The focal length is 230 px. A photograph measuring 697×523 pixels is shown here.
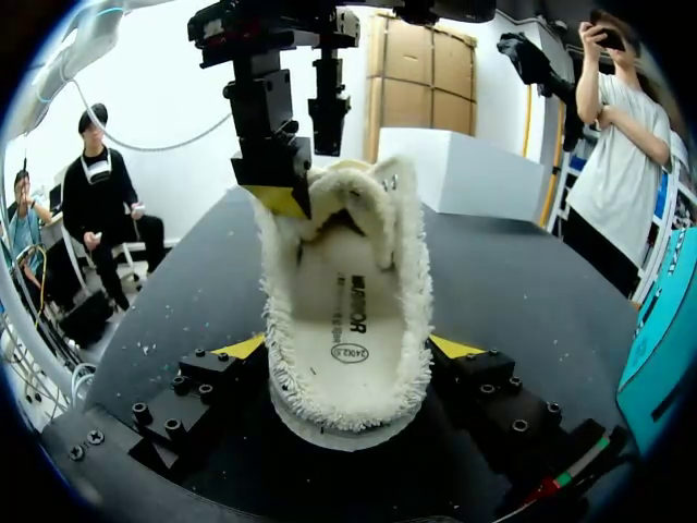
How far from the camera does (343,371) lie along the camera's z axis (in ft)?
0.30

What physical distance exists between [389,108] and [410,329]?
4.813ft

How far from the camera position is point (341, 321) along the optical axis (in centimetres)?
11.9

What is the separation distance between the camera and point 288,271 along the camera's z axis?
10.3cm

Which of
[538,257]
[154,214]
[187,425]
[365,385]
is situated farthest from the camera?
[154,214]

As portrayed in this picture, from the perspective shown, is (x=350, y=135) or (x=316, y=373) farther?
(x=350, y=135)

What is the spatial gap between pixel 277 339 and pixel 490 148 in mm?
423

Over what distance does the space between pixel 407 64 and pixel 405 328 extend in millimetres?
1613

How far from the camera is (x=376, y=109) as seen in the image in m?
1.18

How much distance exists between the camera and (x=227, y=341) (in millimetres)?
124

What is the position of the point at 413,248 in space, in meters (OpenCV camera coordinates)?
(0.030, -0.004, 0.104)

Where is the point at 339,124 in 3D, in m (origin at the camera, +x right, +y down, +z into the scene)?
(-0.006, -0.099, 0.152)

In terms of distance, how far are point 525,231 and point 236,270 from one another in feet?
1.56

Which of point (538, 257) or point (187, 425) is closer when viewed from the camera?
point (187, 425)

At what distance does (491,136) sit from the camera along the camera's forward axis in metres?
1.29

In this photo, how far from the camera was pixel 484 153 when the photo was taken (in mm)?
316

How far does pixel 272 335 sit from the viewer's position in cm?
8.1

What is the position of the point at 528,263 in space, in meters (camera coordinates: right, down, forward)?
(0.243, 0.007, 0.239)

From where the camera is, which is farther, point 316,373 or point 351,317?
point 351,317

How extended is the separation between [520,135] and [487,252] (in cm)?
151.2

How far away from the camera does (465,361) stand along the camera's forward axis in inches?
2.86

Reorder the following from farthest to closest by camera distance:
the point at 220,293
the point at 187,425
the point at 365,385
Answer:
1. the point at 220,293
2. the point at 365,385
3. the point at 187,425

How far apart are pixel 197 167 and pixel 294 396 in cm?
172.5
